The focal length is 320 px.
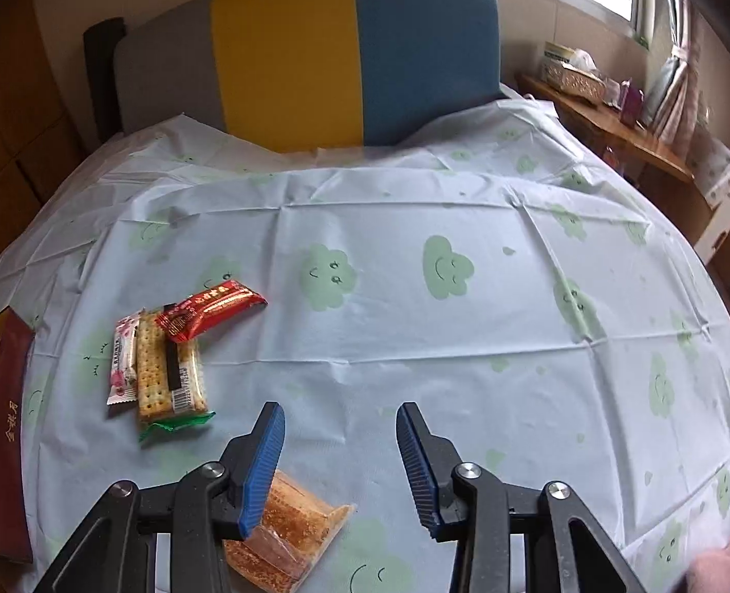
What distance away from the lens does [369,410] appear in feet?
0.608

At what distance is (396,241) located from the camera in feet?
0.902

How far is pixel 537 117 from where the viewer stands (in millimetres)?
559

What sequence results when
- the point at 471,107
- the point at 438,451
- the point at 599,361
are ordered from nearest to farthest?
the point at 438,451 < the point at 599,361 < the point at 471,107

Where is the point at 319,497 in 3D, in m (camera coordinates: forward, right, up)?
(0.151, -0.024, -0.113)

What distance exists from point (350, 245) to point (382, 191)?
8.7 centimetres

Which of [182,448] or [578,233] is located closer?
[182,448]

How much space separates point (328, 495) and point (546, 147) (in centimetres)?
65.7

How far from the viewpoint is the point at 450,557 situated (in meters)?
0.127

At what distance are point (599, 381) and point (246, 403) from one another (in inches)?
10.33

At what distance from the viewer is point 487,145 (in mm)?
610

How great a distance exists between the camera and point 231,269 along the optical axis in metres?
0.257

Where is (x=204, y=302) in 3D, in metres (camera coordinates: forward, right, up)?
(0.200, -0.111, -0.002)

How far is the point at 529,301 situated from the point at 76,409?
386 millimetres

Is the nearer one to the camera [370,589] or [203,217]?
[370,589]

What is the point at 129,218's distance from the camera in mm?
287

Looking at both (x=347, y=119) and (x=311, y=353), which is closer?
(x=311, y=353)

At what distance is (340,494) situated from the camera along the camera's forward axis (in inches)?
6.00

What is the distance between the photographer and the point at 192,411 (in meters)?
0.166

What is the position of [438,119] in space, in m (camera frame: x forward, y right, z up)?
(0.702, 0.193, 0.454)

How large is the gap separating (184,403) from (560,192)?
0.459 m

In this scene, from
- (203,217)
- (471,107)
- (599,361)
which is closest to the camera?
(599,361)

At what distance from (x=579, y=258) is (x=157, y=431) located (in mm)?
400
